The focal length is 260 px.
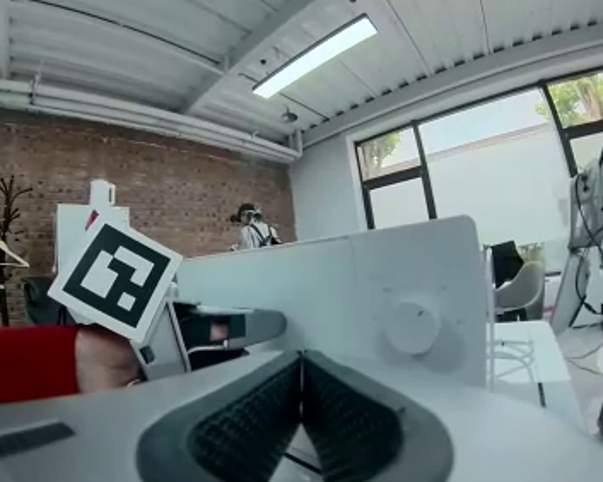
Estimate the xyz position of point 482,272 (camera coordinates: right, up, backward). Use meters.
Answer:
(0.114, -0.021, -0.145)

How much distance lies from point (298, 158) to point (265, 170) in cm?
53.3

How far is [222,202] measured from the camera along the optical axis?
10.287ft

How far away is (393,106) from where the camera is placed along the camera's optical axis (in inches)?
114.28

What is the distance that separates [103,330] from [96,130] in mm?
2912

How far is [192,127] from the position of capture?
2.542m

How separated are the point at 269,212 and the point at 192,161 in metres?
1.293

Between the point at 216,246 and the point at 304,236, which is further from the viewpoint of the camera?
the point at 304,236

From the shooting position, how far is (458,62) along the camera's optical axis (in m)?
2.283

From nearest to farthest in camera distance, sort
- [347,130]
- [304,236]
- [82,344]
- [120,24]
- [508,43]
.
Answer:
1. [82,344]
2. [120,24]
3. [508,43]
4. [347,130]
5. [304,236]

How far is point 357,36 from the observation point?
1.550m

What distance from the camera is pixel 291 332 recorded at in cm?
25.6

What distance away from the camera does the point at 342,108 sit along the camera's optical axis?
3.227 metres

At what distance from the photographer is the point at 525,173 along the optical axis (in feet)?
7.572

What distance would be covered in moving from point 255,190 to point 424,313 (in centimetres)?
355.1

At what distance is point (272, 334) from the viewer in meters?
0.230

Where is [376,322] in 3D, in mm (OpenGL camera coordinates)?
(58, -64, -195)

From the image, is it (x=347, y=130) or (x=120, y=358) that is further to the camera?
(x=347, y=130)

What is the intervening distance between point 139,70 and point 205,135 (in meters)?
1.010

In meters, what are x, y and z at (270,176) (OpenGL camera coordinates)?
(-0.464, 0.964, -3.803)

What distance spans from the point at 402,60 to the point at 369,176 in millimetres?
1604

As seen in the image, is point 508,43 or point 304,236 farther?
point 304,236

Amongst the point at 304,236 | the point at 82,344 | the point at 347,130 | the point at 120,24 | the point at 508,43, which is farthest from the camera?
the point at 304,236
